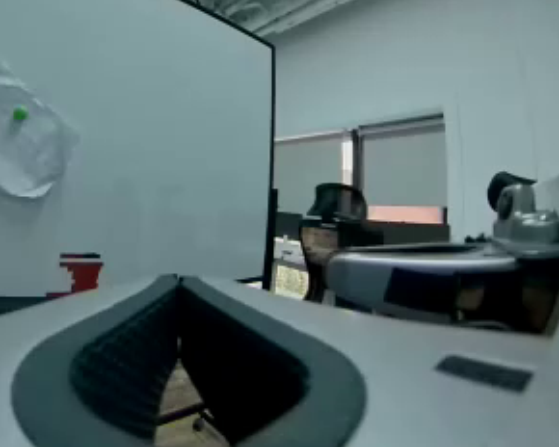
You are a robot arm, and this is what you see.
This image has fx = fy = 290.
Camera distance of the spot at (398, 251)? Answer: 6.9 inches
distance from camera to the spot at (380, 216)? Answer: 101.7 inches
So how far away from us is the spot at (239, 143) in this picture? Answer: 36.9 inches
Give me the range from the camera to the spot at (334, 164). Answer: 110.8 inches
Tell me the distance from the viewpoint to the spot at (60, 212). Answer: 20.6 inches
